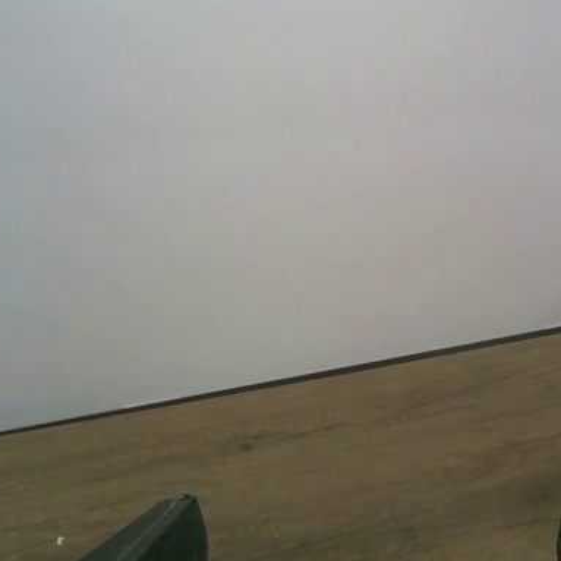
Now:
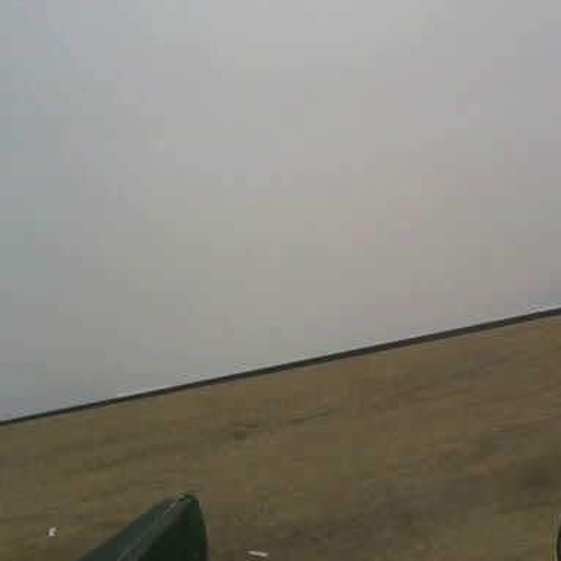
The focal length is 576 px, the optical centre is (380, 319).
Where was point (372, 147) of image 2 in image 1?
[381, 166]
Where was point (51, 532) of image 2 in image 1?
[60, 540]
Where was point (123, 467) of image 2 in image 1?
[131, 478]
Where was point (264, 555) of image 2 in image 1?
out of view
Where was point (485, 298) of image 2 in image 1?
[489, 315]
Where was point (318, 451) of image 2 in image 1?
[323, 465]
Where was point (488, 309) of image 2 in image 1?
[492, 326]
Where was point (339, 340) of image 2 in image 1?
[344, 355]
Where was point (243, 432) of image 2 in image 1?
[250, 445]
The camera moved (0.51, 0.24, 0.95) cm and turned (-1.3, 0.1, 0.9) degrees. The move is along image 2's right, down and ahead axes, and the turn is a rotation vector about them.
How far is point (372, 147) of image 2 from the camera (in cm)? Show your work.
Same point in image 1: (381, 166)
Lens distortion: small
With the camera's turn undone = (381, 166) rotated by (1.3, -0.1, -0.9) degrees = (377, 152)
Disparity in x = 377 - 372 = 5 px, too small to triangulate
Depth by eye ≈ 59.7 cm
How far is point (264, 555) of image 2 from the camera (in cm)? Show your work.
Same point in image 1: out of view, so can't triangulate
Depth by eye ≈ 45.3 cm
